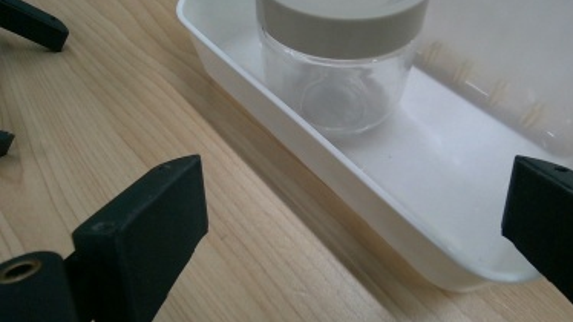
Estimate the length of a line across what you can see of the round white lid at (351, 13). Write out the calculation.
Actual size ~ 7.0 cm
Edge pixels: (258, 13), (425, 13)
Apparent size = 425 - 258 = 167 px
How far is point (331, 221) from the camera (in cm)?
17.4
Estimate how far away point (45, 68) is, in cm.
23.4
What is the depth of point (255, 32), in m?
0.250
